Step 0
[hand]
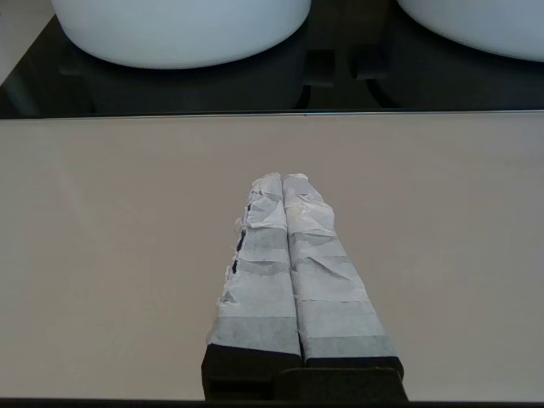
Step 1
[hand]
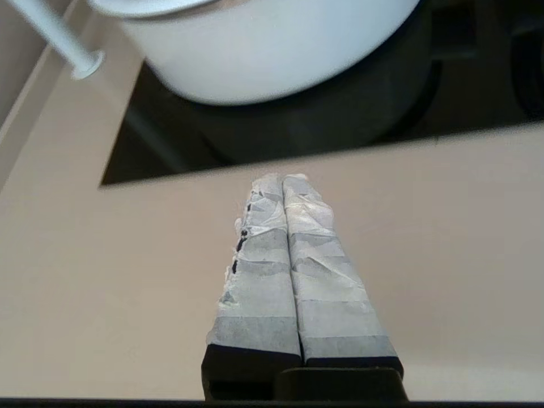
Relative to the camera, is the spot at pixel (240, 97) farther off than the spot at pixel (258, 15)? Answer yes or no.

yes

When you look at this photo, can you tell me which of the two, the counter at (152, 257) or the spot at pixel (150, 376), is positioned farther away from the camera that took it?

counter at (152, 257)

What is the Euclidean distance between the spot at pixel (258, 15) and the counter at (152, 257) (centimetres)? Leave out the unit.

22.1

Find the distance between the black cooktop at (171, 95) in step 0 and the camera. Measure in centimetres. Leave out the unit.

38.4

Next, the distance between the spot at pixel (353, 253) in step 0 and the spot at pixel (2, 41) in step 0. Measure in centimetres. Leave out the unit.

52.2

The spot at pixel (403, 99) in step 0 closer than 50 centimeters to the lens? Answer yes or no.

yes

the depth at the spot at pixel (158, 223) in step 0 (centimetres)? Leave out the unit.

28.1

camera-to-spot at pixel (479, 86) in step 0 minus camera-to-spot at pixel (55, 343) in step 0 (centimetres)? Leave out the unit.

17.5

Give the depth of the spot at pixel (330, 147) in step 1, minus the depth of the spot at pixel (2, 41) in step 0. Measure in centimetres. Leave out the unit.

-14.6

